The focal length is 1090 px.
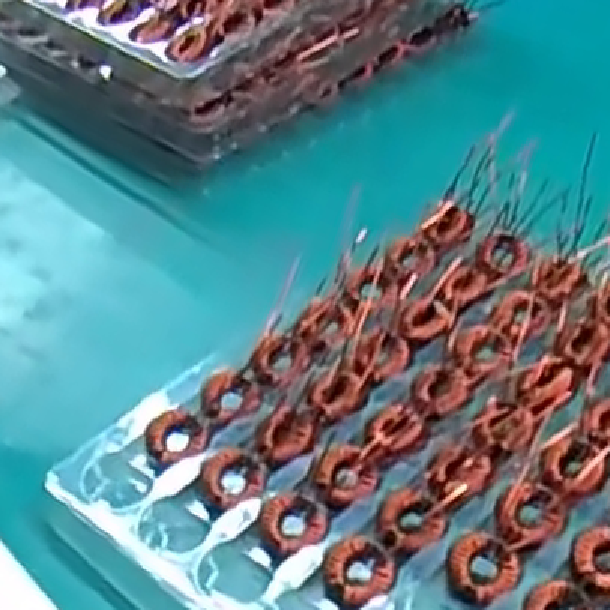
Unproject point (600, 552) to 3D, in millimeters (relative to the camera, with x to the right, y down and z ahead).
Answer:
(114, 95, 432)

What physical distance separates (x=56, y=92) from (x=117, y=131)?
0.234ft

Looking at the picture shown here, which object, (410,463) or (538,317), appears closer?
(410,463)

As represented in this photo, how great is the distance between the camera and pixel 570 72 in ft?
2.536

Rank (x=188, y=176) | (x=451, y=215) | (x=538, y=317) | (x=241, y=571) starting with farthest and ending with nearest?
(x=188, y=176), (x=451, y=215), (x=538, y=317), (x=241, y=571)

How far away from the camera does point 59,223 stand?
0.628 m

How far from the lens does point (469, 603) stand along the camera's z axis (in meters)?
0.423

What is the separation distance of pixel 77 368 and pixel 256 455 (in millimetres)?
118

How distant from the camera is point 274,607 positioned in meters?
0.417

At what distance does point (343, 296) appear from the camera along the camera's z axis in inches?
21.23

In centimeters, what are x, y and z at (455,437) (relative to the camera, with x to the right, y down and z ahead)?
(6.5, 5.7, 47.7)

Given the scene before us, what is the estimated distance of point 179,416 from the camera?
19.15 inches

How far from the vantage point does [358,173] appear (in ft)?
2.213

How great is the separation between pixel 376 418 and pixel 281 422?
4.2cm

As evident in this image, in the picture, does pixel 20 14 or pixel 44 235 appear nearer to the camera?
pixel 44 235

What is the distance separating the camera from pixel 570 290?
54.0 cm

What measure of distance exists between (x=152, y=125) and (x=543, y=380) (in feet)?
0.973

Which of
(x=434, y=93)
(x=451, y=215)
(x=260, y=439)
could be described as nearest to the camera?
(x=260, y=439)

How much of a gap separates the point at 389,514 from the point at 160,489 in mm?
97

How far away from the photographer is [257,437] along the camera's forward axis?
47.6cm

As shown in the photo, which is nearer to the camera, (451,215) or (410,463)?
(410,463)

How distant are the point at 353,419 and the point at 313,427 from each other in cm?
1.9

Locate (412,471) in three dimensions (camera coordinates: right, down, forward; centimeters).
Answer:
(4.5, 6.9, 46.4)
